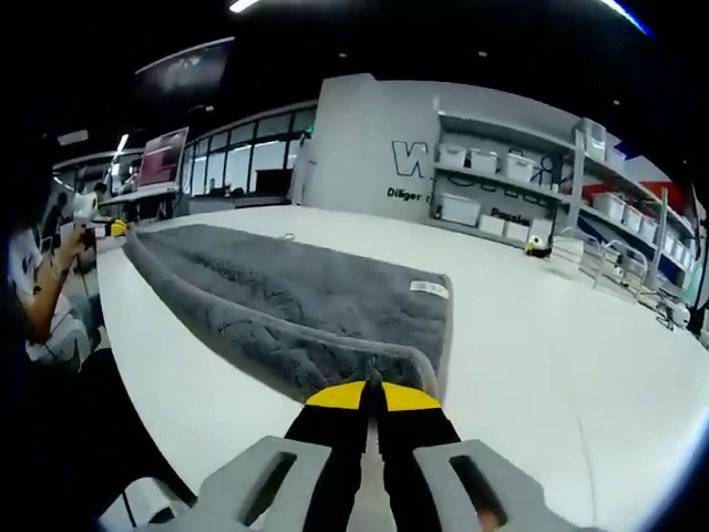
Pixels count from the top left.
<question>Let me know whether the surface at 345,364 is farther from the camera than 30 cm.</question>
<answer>no</answer>
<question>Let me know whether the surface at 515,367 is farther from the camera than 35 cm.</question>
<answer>no</answer>
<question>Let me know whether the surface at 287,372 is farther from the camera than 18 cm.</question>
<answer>no</answer>
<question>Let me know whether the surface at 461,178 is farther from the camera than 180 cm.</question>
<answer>yes</answer>
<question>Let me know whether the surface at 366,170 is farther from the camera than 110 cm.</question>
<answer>yes</answer>
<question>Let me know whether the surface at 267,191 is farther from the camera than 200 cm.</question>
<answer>yes</answer>
